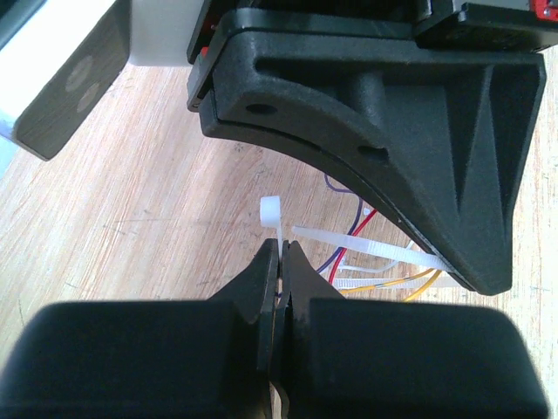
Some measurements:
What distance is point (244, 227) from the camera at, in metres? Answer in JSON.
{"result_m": 0.258}
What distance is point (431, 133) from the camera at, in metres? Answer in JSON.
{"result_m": 0.103}
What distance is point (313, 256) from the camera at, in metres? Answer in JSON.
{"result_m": 0.228}
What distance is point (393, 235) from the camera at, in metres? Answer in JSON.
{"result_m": 0.212}
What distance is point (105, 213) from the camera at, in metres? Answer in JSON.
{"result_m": 0.327}
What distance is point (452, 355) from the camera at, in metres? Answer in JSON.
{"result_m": 0.031}
